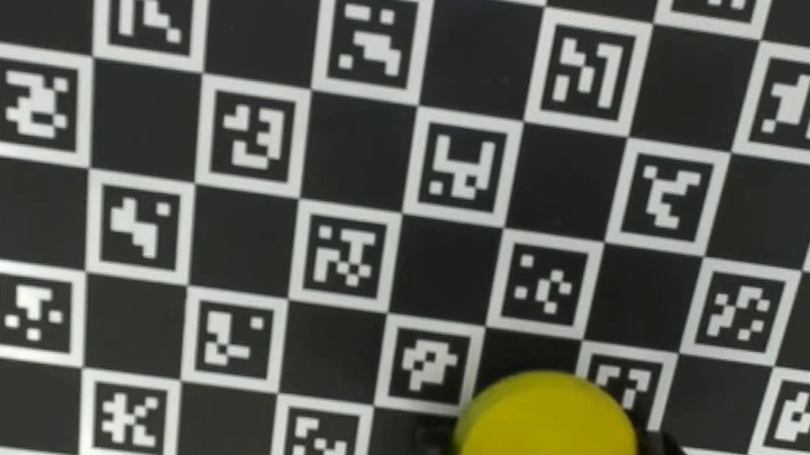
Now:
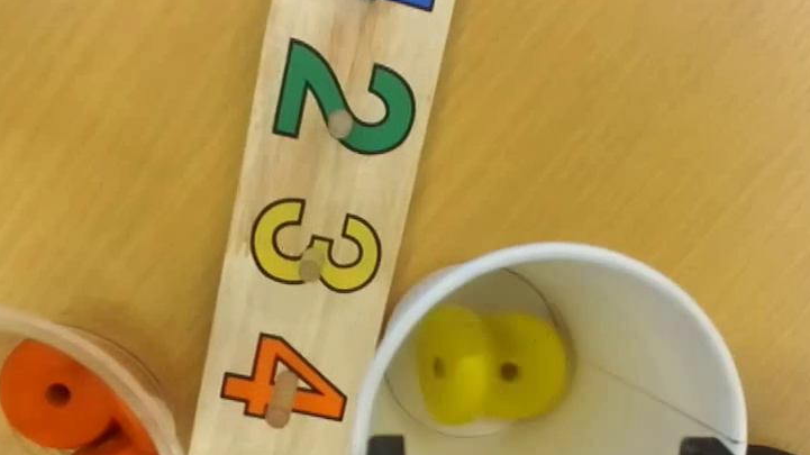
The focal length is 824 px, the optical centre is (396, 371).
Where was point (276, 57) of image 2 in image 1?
out of view
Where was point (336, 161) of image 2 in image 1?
out of view
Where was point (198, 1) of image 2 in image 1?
out of view
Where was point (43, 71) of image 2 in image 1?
out of view
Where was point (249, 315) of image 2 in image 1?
out of view
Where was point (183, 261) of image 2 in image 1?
out of view
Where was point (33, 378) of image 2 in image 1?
out of view
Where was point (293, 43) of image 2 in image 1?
out of view
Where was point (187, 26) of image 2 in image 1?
out of view
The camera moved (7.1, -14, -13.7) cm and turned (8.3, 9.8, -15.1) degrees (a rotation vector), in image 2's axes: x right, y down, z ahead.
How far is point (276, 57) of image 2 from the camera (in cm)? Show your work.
In image 1: out of view, so can't triangulate
Depth by eye ≈ 24.7 cm
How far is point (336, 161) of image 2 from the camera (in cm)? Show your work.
In image 1: out of view, so can't triangulate
Depth by eye ≈ 25.5 cm
